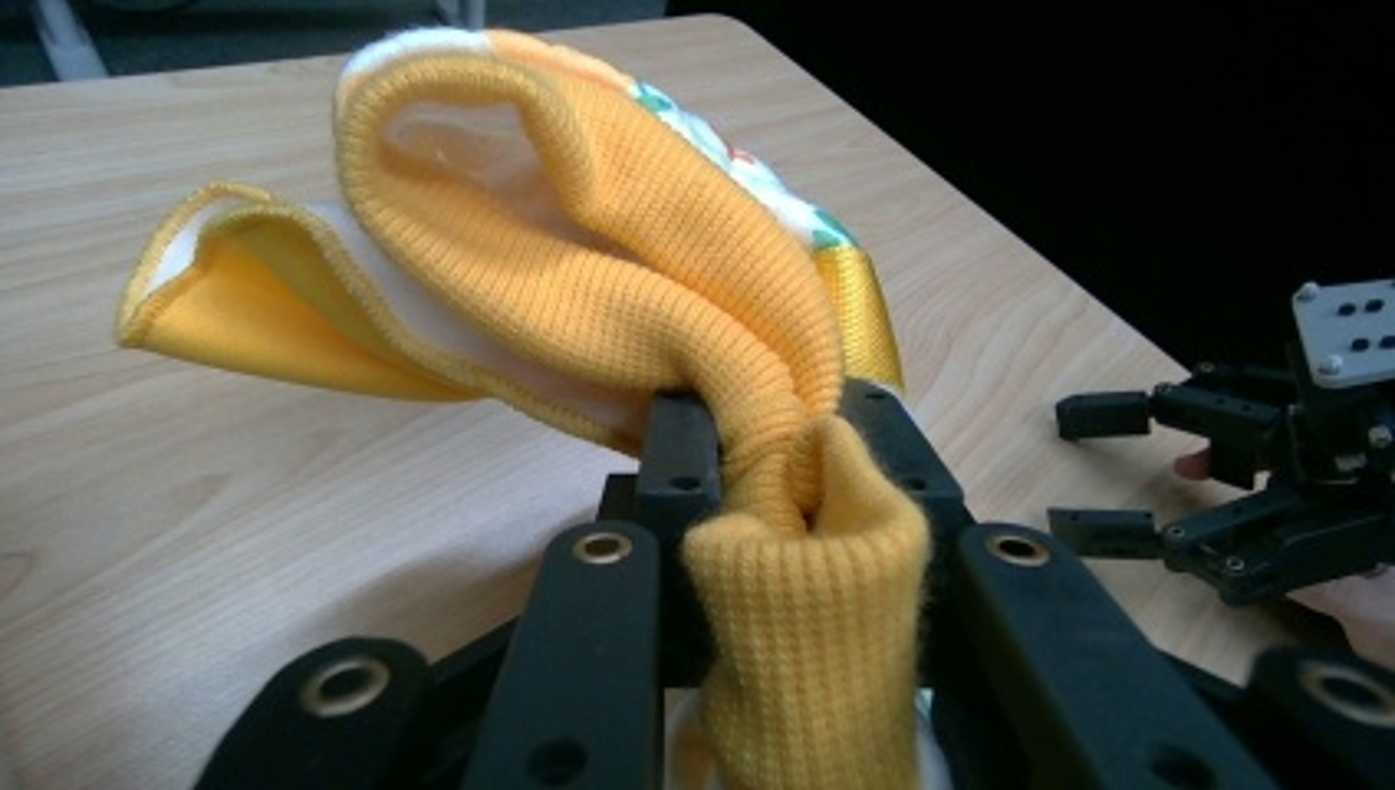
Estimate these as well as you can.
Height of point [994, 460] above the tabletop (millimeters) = 0
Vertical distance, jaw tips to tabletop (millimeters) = 147
